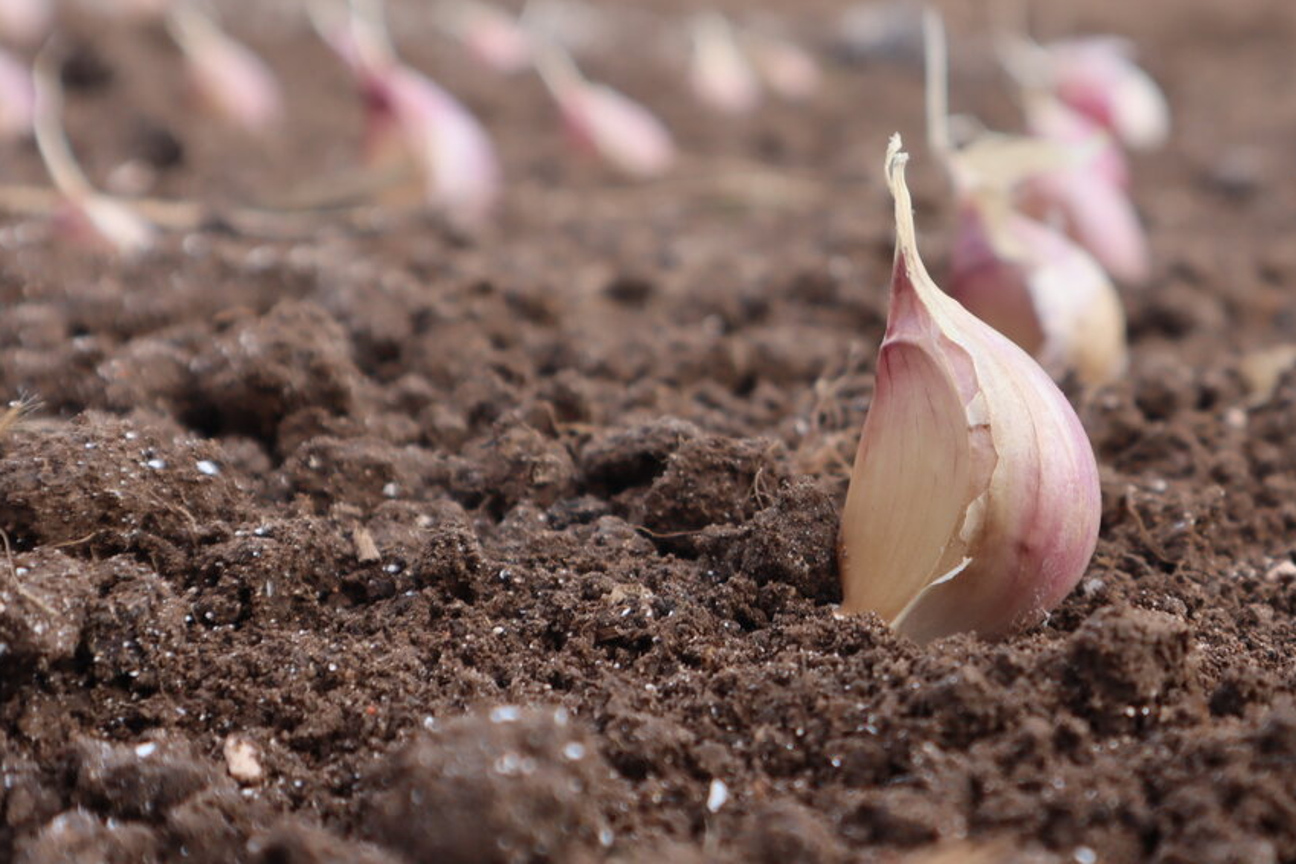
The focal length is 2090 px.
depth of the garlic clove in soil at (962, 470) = 18.3 centimeters
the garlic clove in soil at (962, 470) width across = 2.2 centimeters
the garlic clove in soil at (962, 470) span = 4.5 centimeters
